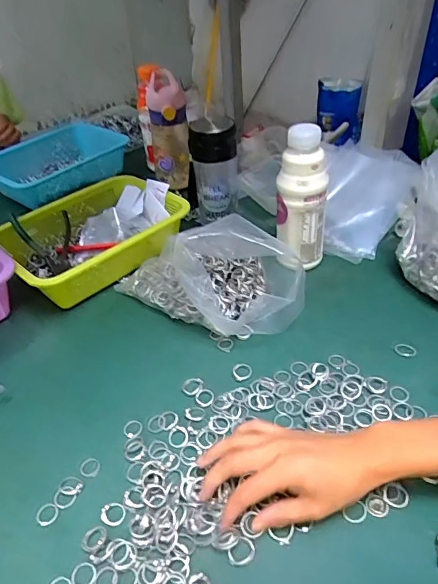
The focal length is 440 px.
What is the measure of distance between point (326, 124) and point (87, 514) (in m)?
2.191

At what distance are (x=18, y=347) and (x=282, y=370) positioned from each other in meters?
0.333

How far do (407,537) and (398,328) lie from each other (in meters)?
0.251

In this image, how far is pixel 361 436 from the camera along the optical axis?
0.355 meters

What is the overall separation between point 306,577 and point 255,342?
9.71 inches

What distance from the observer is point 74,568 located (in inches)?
13.73

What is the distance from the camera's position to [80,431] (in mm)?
452

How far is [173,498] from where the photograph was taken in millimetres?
386

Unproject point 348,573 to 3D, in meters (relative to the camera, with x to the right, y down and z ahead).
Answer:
(0.101, 0.220, 0.335)

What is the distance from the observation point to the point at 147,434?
443 millimetres

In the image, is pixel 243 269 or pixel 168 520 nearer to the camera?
pixel 168 520

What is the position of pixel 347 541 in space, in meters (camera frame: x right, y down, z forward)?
(0.106, 0.205, 0.353)

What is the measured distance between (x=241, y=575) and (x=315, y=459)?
10.9 cm

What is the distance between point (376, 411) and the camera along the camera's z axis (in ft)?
1.457

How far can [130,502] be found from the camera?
0.386m

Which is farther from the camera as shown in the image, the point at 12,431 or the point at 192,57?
the point at 192,57

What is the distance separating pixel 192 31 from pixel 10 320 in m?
2.136

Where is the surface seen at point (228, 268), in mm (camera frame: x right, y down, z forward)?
(13, -32, 607)

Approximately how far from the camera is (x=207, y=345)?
21.15 inches

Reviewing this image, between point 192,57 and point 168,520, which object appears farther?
point 192,57

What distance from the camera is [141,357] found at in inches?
20.39

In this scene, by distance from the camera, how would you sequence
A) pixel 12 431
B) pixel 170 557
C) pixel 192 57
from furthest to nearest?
1. pixel 192 57
2. pixel 12 431
3. pixel 170 557

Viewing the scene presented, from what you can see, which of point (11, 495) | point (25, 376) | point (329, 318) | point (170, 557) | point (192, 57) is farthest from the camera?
point (192, 57)
